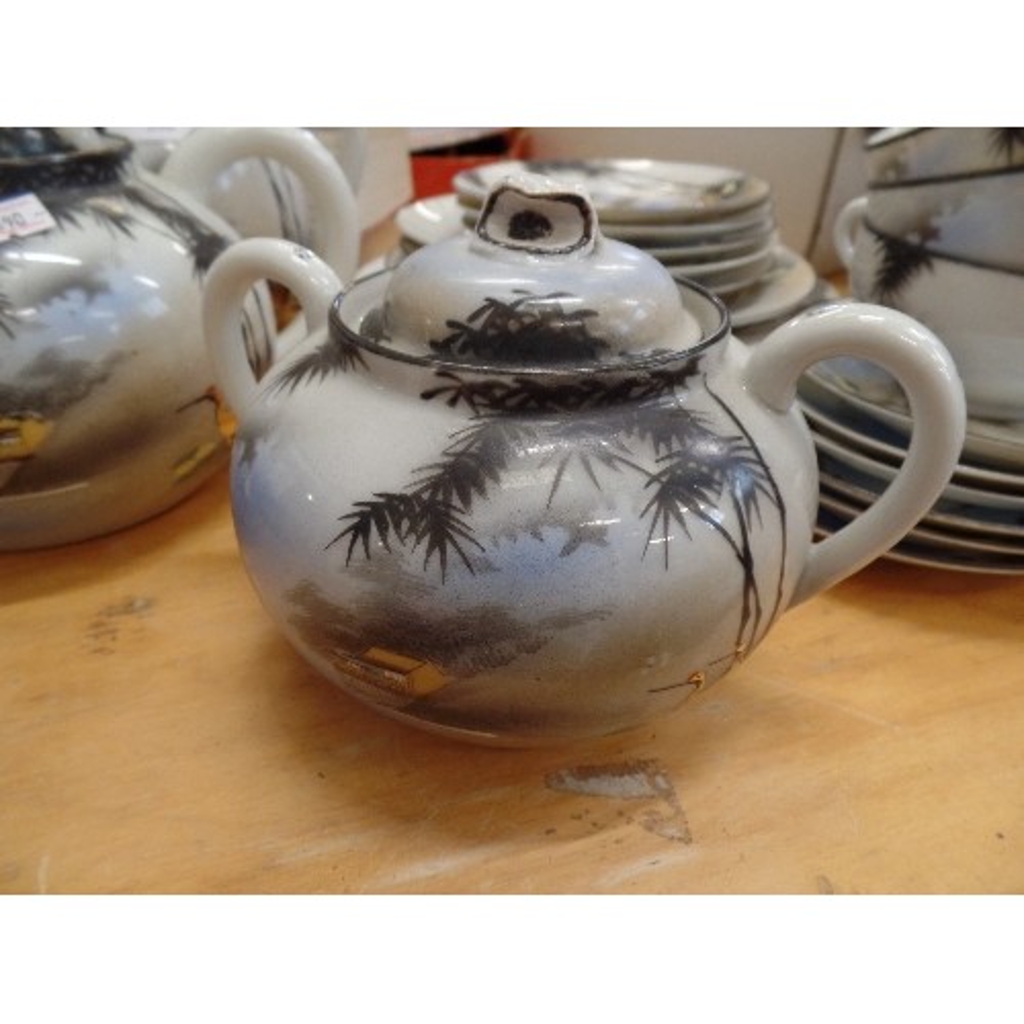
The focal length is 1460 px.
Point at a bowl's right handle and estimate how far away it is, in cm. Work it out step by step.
Pixel: (926, 416)
Edges: (857, 304), (887, 549)
Apparent size = sqrt((887 - 857)**2 + (549 - 304)**2) = 247 px
True size ~ 5.5 cm
Distance = focal length * true size / apparent size = 1460 * 5.5 / 247 = 32.5 cm
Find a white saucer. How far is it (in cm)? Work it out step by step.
Pixel: (633, 185)
Edges: (457, 177), (769, 193)
Apparent size = sqrt((769 - 457)**2 + (193 - 177)**2) = 312 px
True size ~ 11.0 cm
Distance = focal length * true size / apparent size = 1460 * 11.0 / 312 = 51.5 cm
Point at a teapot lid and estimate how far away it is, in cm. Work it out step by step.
Pixel: (531, 293)
Edges: (347, 293), (723, 310)
Apparent size = sqrt((723 - 347)**2 + (310 - 293)**2) = 376 px
True size ~ 8.2 cm
Distance = focal length * true size / apparent size = 1460 * 8.2 / 376 = 31.8 cm
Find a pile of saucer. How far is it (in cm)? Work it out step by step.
Pixel: (660, 226)
Edges: (402, 209), (816, 275)
Apparent size = sqrt((816 - 402)**2 + (275 - 209)**2) = 419 px
True size ~ 14.2 cm
Distance = focal length * true size / apparent size = 1460 * 14.2 / 419 = 49.5 cm
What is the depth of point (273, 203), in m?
0.501
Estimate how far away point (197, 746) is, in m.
0.360
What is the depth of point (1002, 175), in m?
0.393
